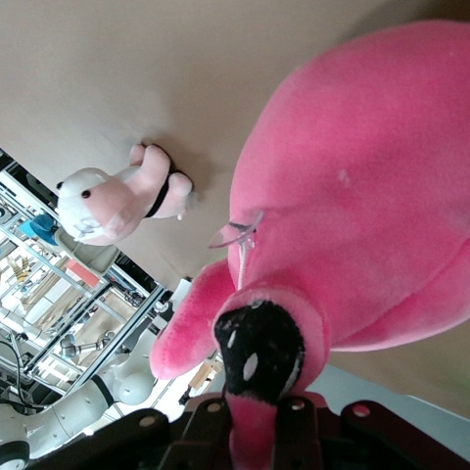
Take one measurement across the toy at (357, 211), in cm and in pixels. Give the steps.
Real span ~ 14.2 cm
Opposite edges: (274, 94), (442, 331)
Span in the image = sqrt((442 - 274)**2 + (331 - 94)**2) = 291 px
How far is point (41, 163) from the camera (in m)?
1.220
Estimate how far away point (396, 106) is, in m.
0.157
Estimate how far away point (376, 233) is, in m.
0.151
